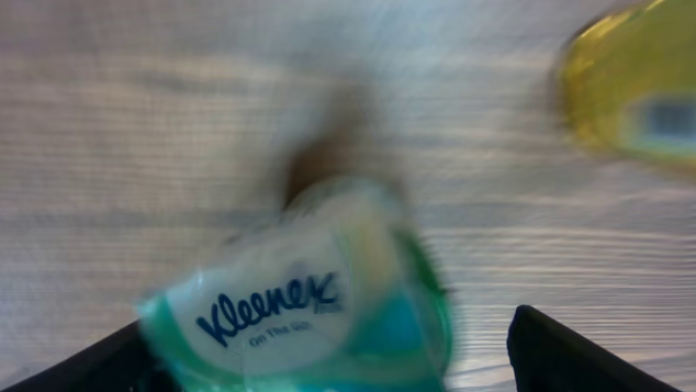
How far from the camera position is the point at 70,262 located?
186mm

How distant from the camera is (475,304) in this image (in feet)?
0.634

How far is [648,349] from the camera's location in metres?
0.201

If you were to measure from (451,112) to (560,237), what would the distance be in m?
0.088

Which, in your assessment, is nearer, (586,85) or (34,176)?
(586,85)

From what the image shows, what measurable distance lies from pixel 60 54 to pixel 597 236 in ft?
0.896

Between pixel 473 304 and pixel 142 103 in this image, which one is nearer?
pixel 142 103

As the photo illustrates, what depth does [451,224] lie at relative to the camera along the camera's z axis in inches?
7.12

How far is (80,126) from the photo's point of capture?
0.550 ft

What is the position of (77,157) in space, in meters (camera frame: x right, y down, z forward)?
(-0.131, -0.019, 0.172)

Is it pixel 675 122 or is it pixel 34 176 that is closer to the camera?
pixel 675 122

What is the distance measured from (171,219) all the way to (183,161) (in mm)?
31

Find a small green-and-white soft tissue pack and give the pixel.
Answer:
[289, 311]

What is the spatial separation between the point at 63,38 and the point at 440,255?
8.03 inches

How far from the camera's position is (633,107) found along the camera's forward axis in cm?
12.1

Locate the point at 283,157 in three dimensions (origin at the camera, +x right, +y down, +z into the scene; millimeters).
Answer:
(-31, -18, 172)

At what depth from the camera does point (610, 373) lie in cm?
6.0

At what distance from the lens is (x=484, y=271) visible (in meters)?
0.188
